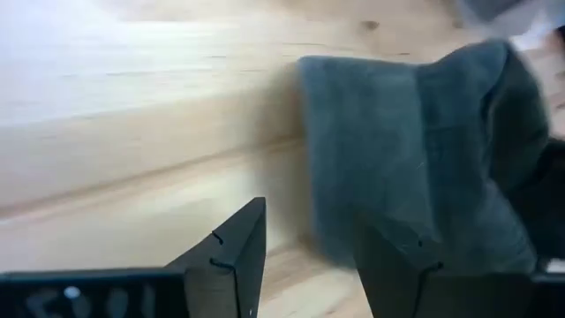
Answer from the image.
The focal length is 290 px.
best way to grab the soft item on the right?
Pinch a raised fold gently and lift slowly so it doesn't slip or snag.

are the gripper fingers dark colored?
Yes, they're black.

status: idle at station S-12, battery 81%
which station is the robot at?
Station S-12

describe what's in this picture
A rumpled grey-blue cloth lies on a light wooden surface, with two gripper fingers reaching in from the bottom edge.

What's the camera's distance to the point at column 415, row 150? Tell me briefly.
19 cm or so.

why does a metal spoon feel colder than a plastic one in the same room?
Metal conducts heat away from your hand faster than plastic does.

